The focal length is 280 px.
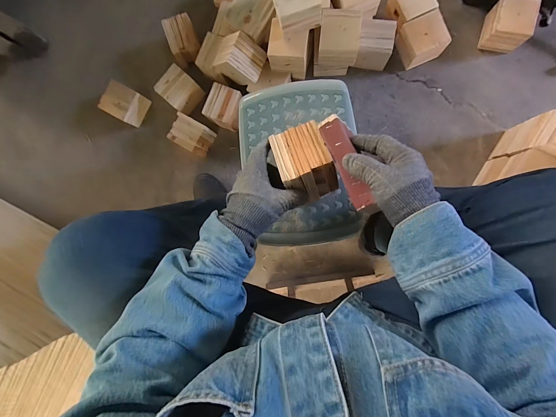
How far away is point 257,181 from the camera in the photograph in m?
0.387

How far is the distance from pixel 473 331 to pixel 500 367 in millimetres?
35

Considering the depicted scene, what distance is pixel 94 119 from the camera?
0.923m

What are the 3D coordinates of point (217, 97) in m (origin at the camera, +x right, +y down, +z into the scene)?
(-0.166, -0.306, 0.765)

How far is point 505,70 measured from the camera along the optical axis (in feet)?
2.422

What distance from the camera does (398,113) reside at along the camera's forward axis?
30.89 inches

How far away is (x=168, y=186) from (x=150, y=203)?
8.0 centimetres

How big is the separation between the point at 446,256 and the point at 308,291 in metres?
0.537

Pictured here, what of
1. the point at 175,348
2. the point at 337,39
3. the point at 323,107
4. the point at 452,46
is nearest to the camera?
the point at 175,348

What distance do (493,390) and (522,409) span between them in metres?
0.025

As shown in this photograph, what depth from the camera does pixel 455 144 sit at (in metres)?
0.766

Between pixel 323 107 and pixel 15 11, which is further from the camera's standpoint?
pixel 15 11

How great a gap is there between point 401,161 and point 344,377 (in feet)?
0.816

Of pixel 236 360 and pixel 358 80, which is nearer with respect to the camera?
pixel 236 360

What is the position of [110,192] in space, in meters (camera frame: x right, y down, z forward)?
(-0.539, -0.053, 0.893)

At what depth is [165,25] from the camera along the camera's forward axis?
0.782 m

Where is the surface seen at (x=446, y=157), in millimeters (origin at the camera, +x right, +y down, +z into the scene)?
(469, -143, 769)

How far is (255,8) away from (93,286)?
699 millimetres

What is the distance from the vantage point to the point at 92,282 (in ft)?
1.126

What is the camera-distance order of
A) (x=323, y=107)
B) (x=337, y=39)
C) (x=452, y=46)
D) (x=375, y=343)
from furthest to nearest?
(x=452, y=46)
(x=337, y=39)
(x=323, y=107)
(x=375, y=343)

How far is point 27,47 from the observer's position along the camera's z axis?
922 mm

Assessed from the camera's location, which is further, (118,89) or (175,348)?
(118,89)

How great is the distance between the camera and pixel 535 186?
347mm
